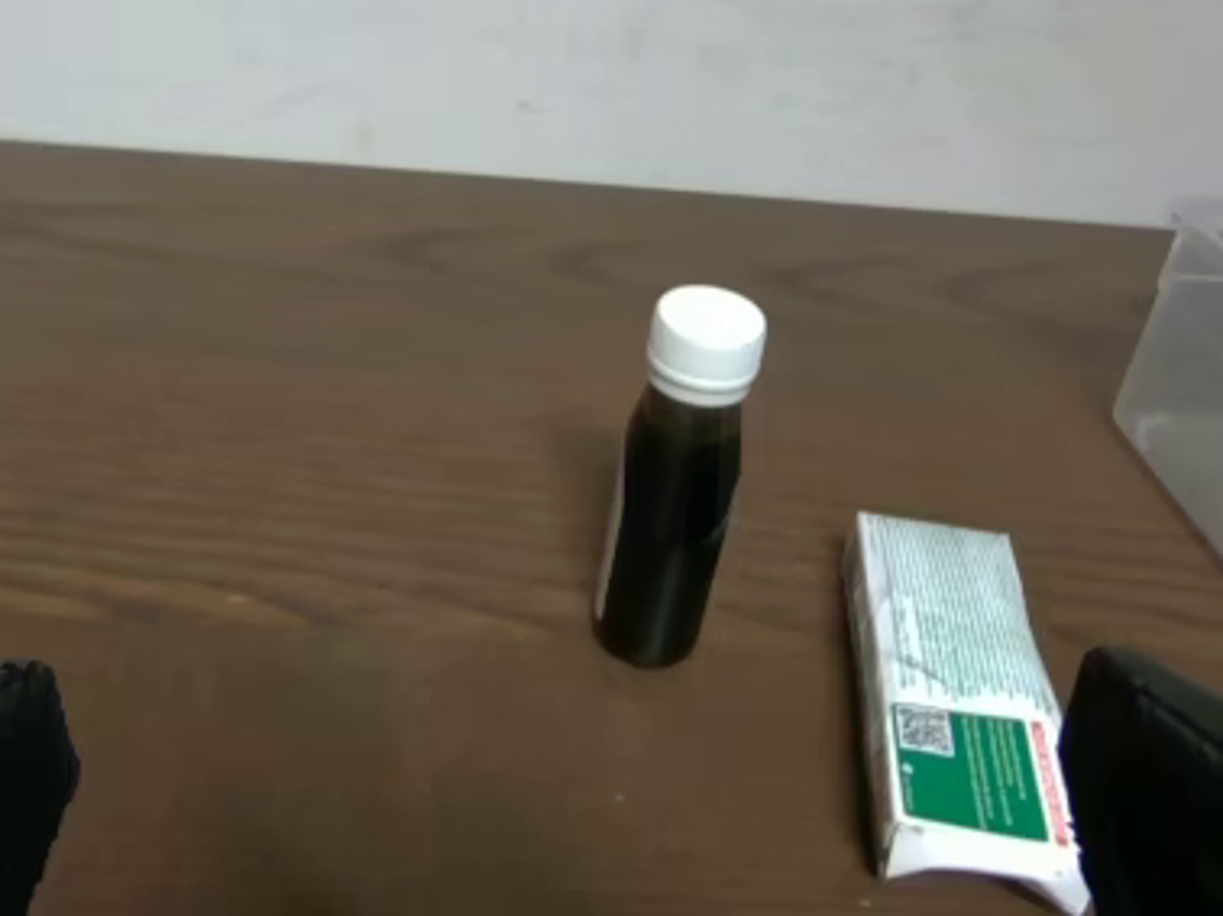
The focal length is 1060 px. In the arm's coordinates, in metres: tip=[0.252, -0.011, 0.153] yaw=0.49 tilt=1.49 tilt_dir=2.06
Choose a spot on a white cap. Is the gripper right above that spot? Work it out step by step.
White cap: pixel (710, 318)
Where the gripper would land: below the picture
Error right in the picture ≈ 0.049 m
Error up in the picture ≈ 0.171 m
Picture right, in the arm's axes = (cos(yaw), sin(yaw)) = (cos(0.49), sin(0.49)) = (0.882, 0.471)
Picture up, in the arm's axes = (-sin(yaw), cos(yaw)) = (-0.471, 0.882)
Move = error right * picture right + error up * picture up = 0.049 * (0.882, 0.471) + 0.171 * (-0.471, 0.882) = (-0.037, 0.174) m
New position = tip + move = (0.252, -0.011) + (-0.037, 0.174) = (0.215, 0.163) m
Distance to move = sqrt((-0.037)^2 + 0.174^2) = 0.178 m
Lined up (within 0.02 m)? 0.178 >= 0.02, so no
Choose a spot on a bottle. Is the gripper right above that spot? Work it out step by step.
Bottle: pixel (681, 458)
Where the gripper would land: below the picture
Error right in the picture ≈ 0.047 m
Error up in the picture ≈ 0.160 m
Picture right, in the arm's axes = (cos(yaw), sin(yaw)) = (cos(0.49), sin(0.49)) = (0.882, 0.471)
Picture up, in the arm's axes = (-sin(yaw), cos(yaw)) = (-0.471, 0.882)
Move = error right * picture right + error up * picture up = 0.047 * (0.882, 0.471) + 0.160 * (-0.471, 0.882) = (-0.034, 0.163) m
New position = tip + move = (0.252, -0.011) + (-0.034, 0.163) = (0.218, 0.152) m
Distance to move = sqrt((-0.034)^2 + 0.163^2) = 0.167 m
Lined up (within 0.02 m)? 0.167 >= 0.02, so no
